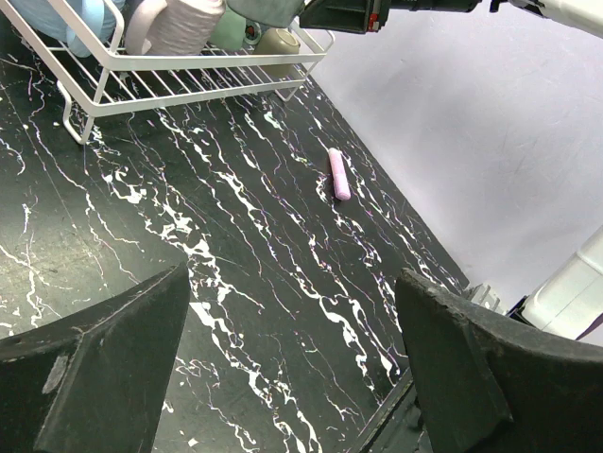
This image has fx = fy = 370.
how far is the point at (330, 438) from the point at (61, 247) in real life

Close to 0.290 meters.

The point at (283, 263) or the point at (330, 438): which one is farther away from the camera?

The point at (283, 263) is more distant.

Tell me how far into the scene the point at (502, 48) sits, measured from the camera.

Around 0.631 meters.

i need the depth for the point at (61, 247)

Close to 0.293 meters.

